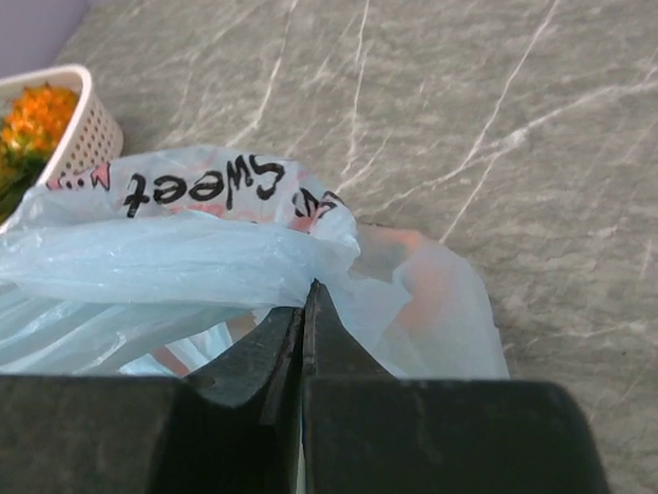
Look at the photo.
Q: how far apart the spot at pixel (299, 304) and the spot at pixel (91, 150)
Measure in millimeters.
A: 468
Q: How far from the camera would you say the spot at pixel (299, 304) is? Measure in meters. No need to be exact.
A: 0.13
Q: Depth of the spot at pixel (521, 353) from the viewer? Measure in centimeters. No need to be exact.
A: 31
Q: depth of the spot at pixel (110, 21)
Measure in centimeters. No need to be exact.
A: 75
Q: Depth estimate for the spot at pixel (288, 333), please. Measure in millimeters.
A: 104
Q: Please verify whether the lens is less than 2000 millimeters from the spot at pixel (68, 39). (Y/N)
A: Y
